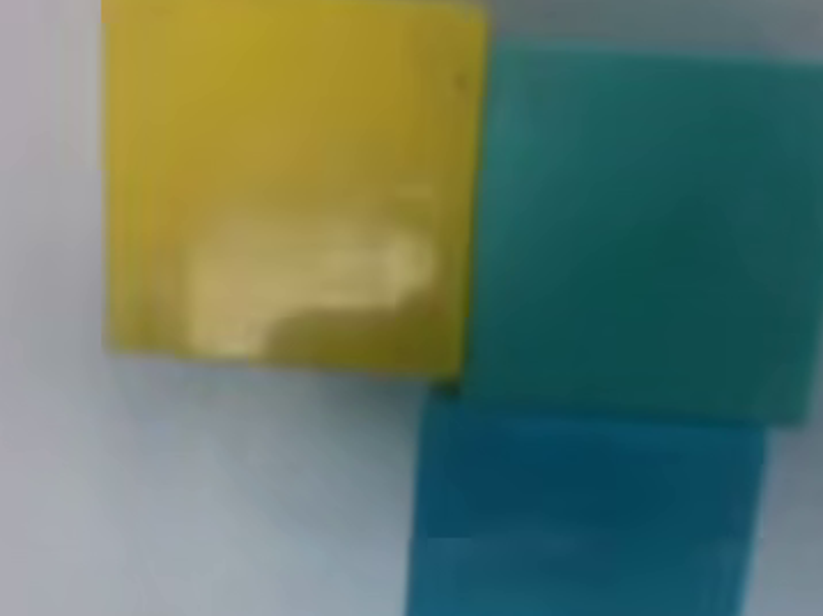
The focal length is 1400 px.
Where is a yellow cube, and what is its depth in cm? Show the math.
Position in the image: (293, 175)
Opposite edges: (105, 163), (474, 190)
Size in the image = √((474 - 105)² + (190 - 163)²) = 370 px
True size ≈ 3.9 cm
Depth = focal length × true size / size in the image = 1400 × 3.9 / 370 = 14.8 cm
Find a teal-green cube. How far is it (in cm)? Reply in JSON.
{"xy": [660, 233], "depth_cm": 14.8}
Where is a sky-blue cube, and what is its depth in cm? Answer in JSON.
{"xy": [580, 568], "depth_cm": 15.9}
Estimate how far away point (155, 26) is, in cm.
14.5
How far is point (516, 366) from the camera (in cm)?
15.2
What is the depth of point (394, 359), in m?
0.152
